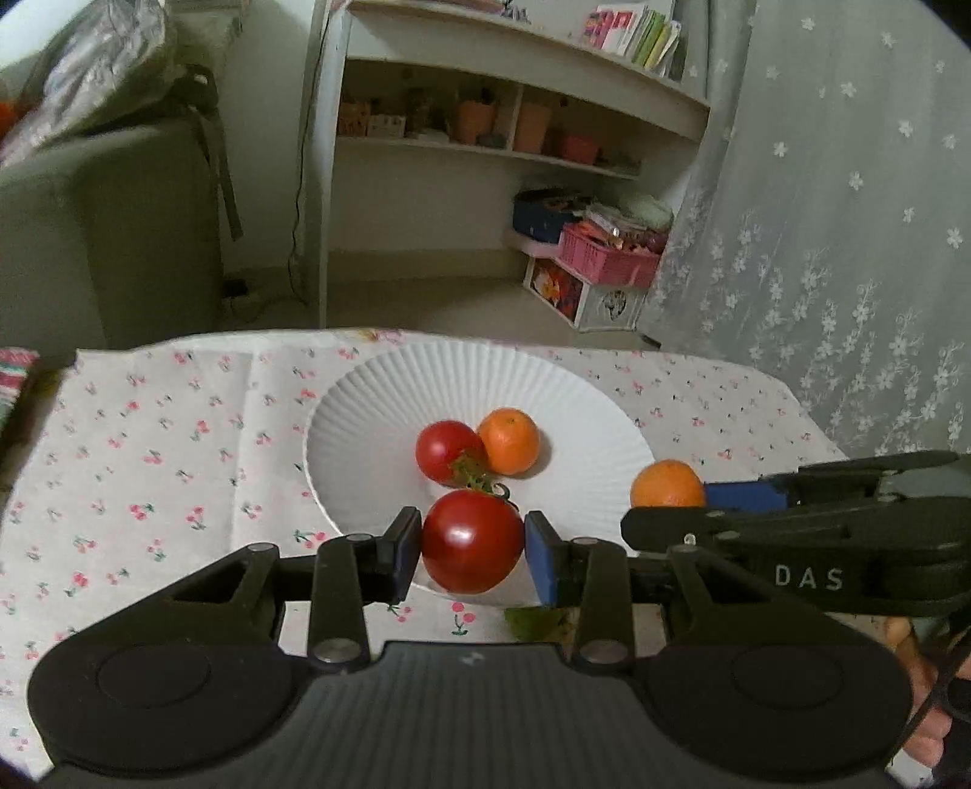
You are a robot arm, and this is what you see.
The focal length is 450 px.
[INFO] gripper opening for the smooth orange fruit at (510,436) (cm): 3.5
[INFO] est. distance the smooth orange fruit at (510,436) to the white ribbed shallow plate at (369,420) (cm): 8.8
